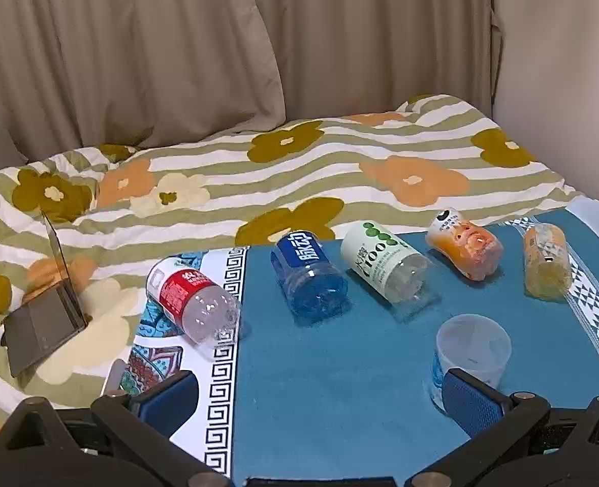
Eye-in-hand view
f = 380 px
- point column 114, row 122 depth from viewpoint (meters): 1.451
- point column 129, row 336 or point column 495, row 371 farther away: point column 129, row 336
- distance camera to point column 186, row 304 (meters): 0.368
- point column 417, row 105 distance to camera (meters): 1.386
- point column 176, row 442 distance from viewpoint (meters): 0.301
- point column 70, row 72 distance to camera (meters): 1.231
